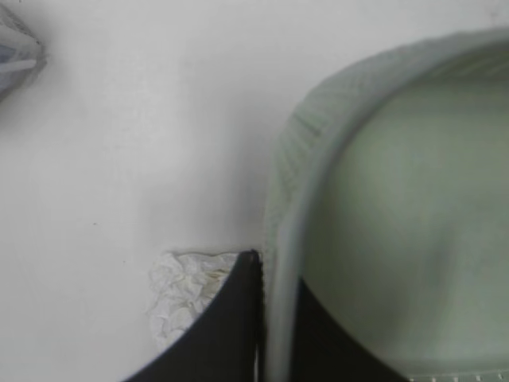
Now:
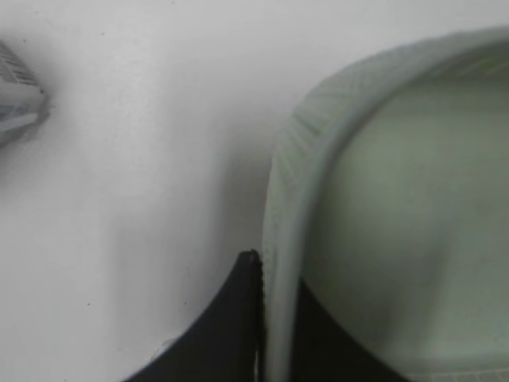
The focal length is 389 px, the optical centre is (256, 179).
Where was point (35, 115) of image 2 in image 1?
[34, 62]
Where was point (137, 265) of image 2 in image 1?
[132, 191]
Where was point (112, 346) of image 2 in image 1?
[117, 263]
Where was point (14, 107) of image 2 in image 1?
[16, 52]
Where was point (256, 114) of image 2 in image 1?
[223, 51]
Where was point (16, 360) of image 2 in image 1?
[34, 280]
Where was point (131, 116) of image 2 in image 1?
[115, 59]
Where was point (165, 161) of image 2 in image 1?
[148, 98]
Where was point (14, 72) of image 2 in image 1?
[14, 24]
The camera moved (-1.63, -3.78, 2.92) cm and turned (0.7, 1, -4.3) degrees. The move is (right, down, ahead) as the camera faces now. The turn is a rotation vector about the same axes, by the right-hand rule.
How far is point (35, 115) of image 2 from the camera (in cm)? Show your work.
Same point in image 1: (34, 62)
Lens distortion: small
With the camera's turn undone = (34, 62) rotated by (-0.7, -1, 4.3) degrees = (35, 49)
Shift in y = 49 − 115 = -66 px
Pixels from centre = 49 − 179 = -130 px
Depth = (focal length × move down − pixels from centre × move ahead) ÷ shift = (389 × (-3.78) − (-130) × 2.92) ÷ (-66) = (-1470.42 − (-379.6)) ÷ (-66) = -1090.82 ÷ (-66) = 16.5 cm
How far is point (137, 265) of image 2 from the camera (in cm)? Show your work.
Same point in image 1: (132, 191)
Lens distortion: small
With the camera's turn undone = (132, 191) rotated by (-0.7, -1, 4.3) degrees = (124, 186)
Shift in y = 186 − 265 = -79 px
Pixels from centre = 186 − 179 = 7 px
Depth = (focal length × move down − pixels from centre × move ahead) ÷ shift = (389 × (-3.78) − 7 × 2.92) ÷ (-79) = (-1470.42 − 20.44) ÷ (-79) = -1490.86 ÷ (-79) = 18.9 cm
